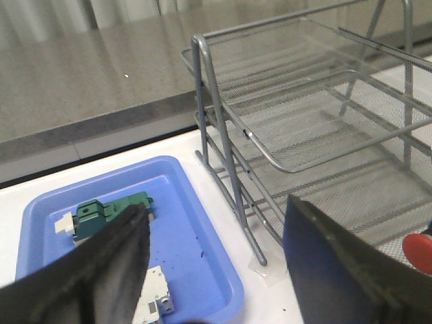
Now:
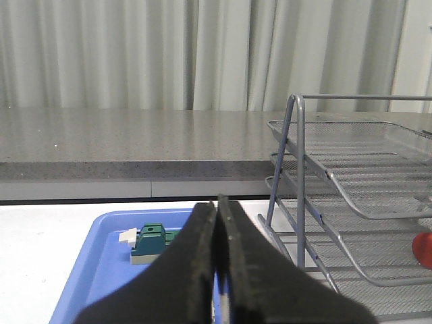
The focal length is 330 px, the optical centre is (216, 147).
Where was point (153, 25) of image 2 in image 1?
out of view
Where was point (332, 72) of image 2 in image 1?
out of view
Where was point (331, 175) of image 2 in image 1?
[250, 134]
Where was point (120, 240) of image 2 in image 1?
[57, 231]
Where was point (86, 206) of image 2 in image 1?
[12, 190]
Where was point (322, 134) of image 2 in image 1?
[242, 52]
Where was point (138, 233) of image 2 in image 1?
[74, 216]
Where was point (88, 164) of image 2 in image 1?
out of view
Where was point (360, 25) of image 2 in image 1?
out of view
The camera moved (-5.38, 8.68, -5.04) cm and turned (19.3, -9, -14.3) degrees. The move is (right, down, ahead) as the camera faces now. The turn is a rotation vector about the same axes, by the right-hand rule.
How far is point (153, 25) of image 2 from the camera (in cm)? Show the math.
Match in image 1: out of view, so can't triangulate
Depth ≈ 121.3 cm
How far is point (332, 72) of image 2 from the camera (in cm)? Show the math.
Match in image 1: out of view, so can't triangulate
Depth ≈ 135.9 cm
